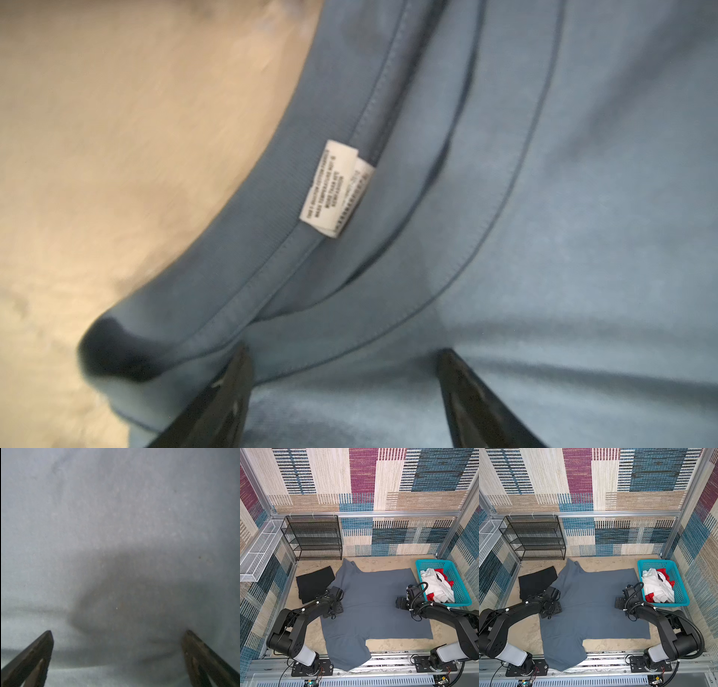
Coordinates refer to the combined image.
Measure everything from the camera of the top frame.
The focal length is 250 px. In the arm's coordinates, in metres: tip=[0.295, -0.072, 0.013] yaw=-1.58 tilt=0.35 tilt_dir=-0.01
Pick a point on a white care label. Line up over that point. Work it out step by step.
White care label: pixel (336, 188)
Where the gripper would land: (343, 361)
Gap right in the picture: about -0.003 m
Gap up in the picture: about 0.061 m
Picture right, in the arm's axes = (cos(yaw), sin(yaw)) = (cos(-1.58), sin(-1.58)) = (-0.009, -1.000)
Picture up, in the arm's axes = (-sin(yaw), cos(yaw)) = (1.000, -0.009)
Move = gap right * picture right + gap up * picture up = -0.003 * (-0.009, -1.000) + 0.061 * (1.000, -0.009) = (0.061, 0.002) m
Goal = tip + move = (0.295, -0.072) + (0.061, 0.002) = (0.356, -0.070) m
Distance to move = sqrt(0.061^2 + 0.002^2) = 0.061 m
Lined up before the move (within 0.02 m)? 0.061 >= 0.02, so no
